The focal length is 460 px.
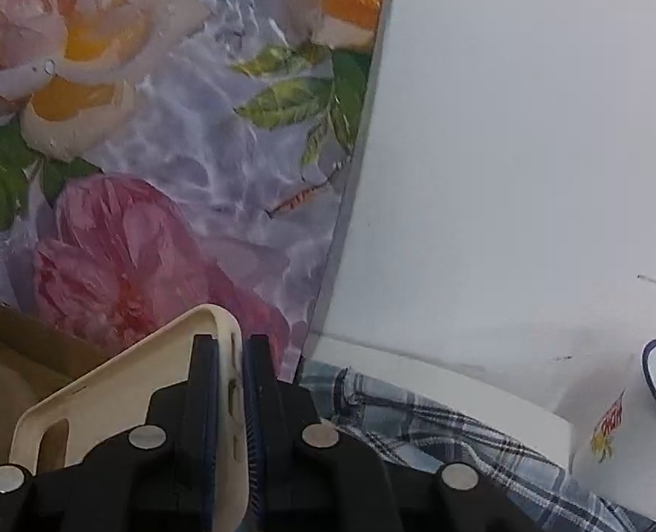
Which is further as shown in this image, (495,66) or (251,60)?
(495,66)

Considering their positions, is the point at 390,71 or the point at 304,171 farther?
the point at 390,71

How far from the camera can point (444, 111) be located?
10.10 inches

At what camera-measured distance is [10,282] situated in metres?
0.27

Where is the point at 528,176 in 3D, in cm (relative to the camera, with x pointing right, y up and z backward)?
(13.1, 5.3, -26.9)

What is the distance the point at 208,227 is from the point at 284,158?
0.06 meters

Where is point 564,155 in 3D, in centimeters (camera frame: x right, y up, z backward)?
(15.5, 6.5, -25.8)

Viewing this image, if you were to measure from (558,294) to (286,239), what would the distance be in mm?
211

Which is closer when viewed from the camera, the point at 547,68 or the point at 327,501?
the point at 327,501

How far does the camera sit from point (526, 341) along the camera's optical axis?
33.1 cm

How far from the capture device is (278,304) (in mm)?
241

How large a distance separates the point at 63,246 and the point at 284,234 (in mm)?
145

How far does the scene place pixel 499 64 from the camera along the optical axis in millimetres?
237

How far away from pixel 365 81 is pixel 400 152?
0.248 ft

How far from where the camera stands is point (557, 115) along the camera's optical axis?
246 millimetres

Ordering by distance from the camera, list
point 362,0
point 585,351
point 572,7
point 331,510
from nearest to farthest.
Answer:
point 331,510, point 362,0, point 572,7, point 585,351

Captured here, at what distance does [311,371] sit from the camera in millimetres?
283

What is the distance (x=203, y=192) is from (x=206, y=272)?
0.04m

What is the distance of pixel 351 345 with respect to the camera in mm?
347

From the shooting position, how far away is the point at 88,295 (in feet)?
0.85

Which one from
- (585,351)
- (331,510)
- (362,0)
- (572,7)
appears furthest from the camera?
(585,351)

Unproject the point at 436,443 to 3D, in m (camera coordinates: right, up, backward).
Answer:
(0.065, -0.099, -0.242)

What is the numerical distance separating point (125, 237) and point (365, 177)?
0.15 m
